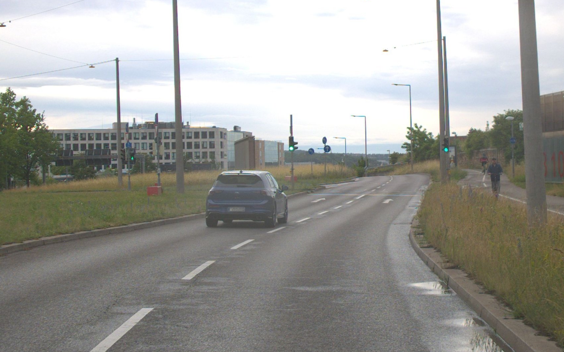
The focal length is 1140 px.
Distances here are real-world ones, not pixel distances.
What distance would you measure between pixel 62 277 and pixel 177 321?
4.17 m

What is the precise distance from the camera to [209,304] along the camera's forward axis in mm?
11475

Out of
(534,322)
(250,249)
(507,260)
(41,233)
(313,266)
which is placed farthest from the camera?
(41,233)

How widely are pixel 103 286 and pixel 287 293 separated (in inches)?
86.4

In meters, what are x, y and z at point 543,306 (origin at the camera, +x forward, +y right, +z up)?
(9.54, 2.20, -1.09)

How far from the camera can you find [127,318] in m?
10.4

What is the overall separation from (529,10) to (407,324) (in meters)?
13.7

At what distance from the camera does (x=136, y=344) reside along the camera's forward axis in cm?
914

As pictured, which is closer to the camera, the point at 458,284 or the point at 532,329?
the point at 532,329

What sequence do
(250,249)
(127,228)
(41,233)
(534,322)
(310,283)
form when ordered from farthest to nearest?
(127,228)
(41,233)
(250,249)
(310,283)
(534,322)

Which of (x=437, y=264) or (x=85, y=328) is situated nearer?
(x=85, y=328)

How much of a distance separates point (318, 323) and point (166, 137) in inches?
2362

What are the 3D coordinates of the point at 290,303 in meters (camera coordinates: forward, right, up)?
(11.71, 0.08, -1.30)

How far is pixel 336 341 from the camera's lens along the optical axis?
9.34m

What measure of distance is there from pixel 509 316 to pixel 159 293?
4172mm

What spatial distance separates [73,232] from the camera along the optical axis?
2211 cm

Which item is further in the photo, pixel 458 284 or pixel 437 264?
pixel 437 264

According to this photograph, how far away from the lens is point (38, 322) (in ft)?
33.9

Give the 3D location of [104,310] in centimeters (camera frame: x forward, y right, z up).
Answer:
(1134, -176, -133)

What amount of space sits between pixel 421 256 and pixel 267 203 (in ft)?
33.5

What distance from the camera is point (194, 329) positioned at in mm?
9928

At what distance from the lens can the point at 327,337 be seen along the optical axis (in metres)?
9.48

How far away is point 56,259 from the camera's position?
16.7 meters
